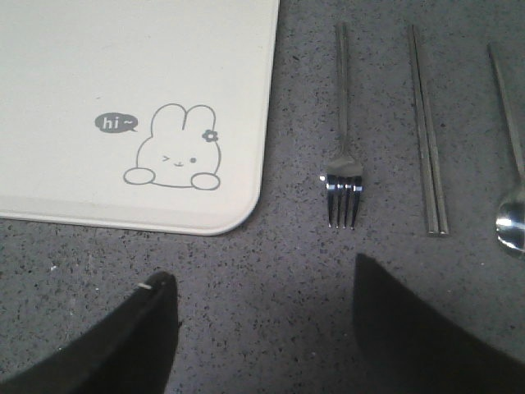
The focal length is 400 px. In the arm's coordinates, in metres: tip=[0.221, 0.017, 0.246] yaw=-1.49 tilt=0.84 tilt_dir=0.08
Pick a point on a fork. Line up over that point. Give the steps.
Fork: pixel (343, 178)
Spot straight below the gripper: (270, 350)
Offset right in the picture ≈ 0.053 m
Offset up in the picture ≈ 0.108 m
Picture right, in the arm's axes = (cos(yaw), sin(yaw)) = (cos(-1.49), sin(-1.49)) = (0.081, -0.997)
Picture up, in the arm's axes = (-sin(yaw), cos(yaw)) = (0.997, 0.081)
Move = offset right × picture right + offset up × picture up = 0.053 × (0.081, -0.997) + 0.108 × (0.997, 0.081) = (0.112, -0.044) m
Goal = tip + move = (0.221, 0.017) + (0.112, -0.044) = (0.333, -0.027) m
Length of the move = √(0.112² + (-0.044)²) = 0.120 m
Already lined up (within 0.02 m)? 0.120 ≥ 0.02, so no
